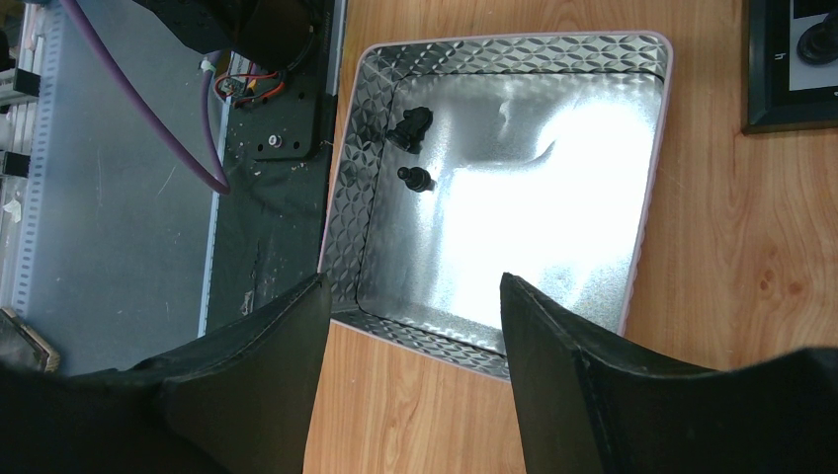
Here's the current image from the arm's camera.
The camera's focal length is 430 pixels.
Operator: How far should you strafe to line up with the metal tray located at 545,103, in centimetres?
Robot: Seen from the wrist camera, the metal tray located at 545,103 is offset from the fingertips by 8.3 cm to the right.
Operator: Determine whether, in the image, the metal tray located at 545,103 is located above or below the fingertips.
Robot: The metal tray located at 545,103 appears above the fingertips in the image.
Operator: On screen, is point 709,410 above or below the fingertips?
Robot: In the frame, point 709,410 is below the fingertips.
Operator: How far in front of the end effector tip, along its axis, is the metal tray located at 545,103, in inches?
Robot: Along where the gripper points, the separation between its tips and the metal tray located at 545,103 is 5.5 in.
